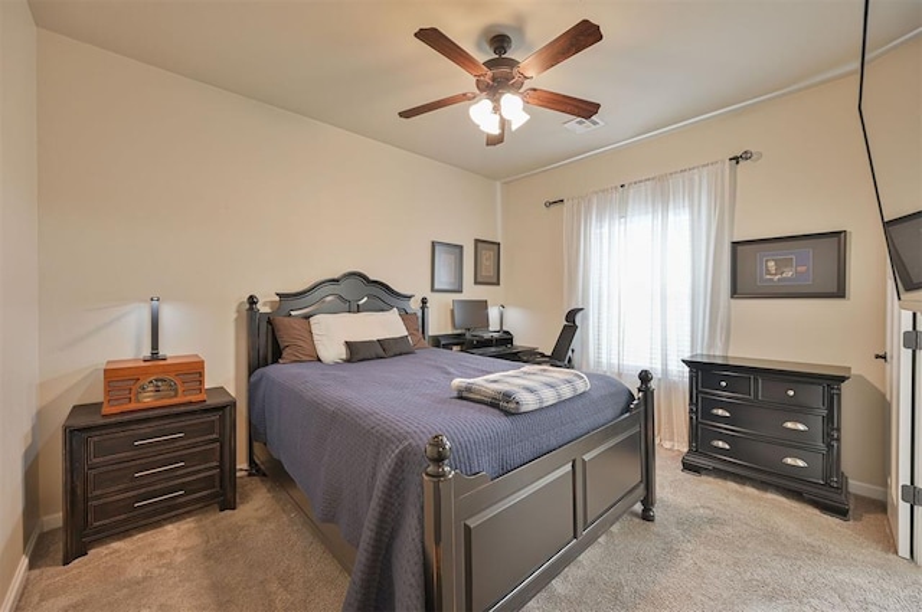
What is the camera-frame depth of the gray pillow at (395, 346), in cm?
320.7
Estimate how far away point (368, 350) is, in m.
3.006
